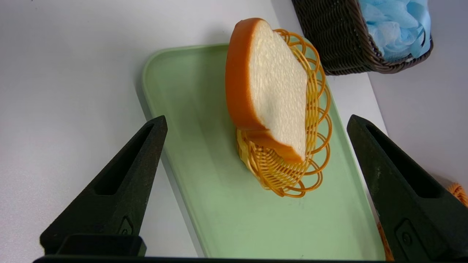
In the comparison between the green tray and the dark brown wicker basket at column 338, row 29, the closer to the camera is the green tray.
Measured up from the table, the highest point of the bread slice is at 9 centimetres.
